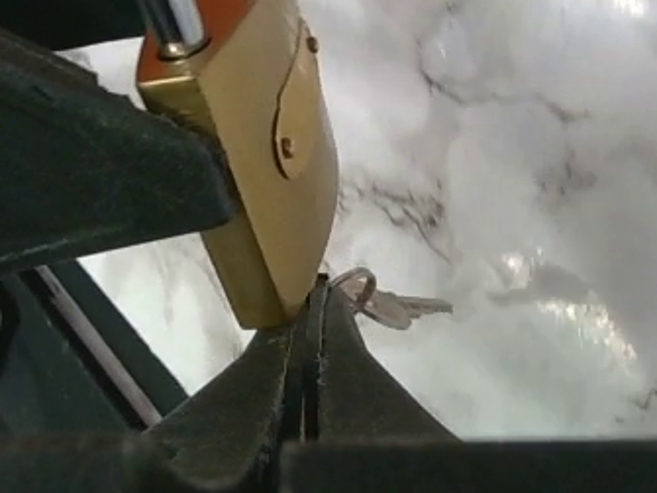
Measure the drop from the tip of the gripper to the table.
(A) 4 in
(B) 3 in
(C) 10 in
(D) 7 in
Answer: (B) 3 in
